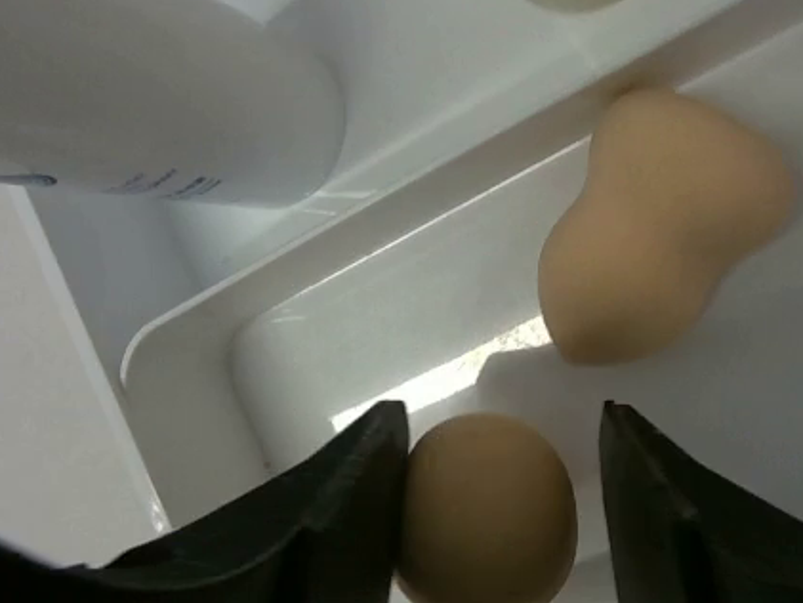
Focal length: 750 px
How deep is the white bottle relative to the fingertips, in the gripper's pointing direction (centimeters)? Answer in a sentence.

I'd say 2.0cm.

does the beige sponge fall within 1cm of gripper tips
Yes or no?

No

Need the left-right offset of the white bottle wrt the fingertips. [centimeters] Answer in a sentence.

My estimate is 6.0cm to the left.

